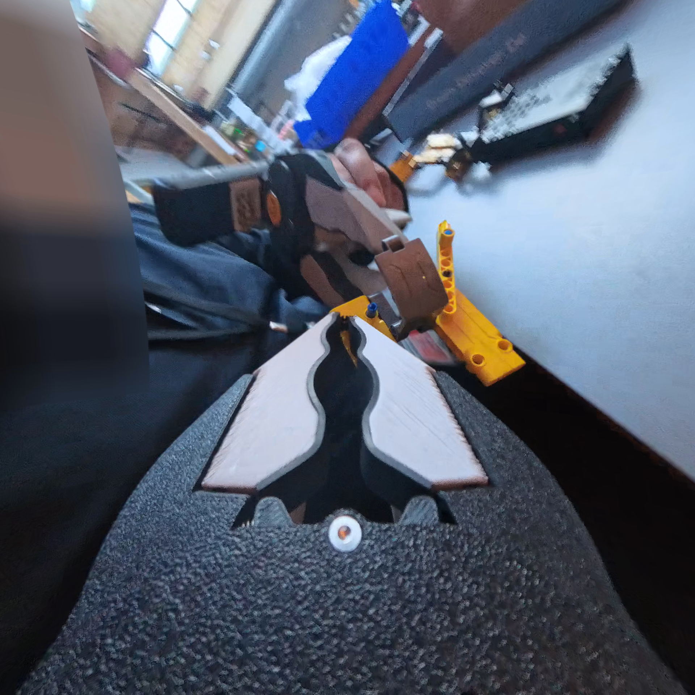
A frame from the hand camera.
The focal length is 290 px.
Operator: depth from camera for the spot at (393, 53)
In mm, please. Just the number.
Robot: 654
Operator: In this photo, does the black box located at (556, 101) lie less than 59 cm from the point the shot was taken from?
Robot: Yes.
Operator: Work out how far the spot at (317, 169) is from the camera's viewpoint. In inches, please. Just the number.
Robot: 7.3
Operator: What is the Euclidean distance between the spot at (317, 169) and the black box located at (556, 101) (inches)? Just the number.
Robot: 8.8
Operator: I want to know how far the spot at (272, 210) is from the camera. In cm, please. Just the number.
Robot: 24.7
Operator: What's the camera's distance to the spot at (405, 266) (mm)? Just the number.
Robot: 139
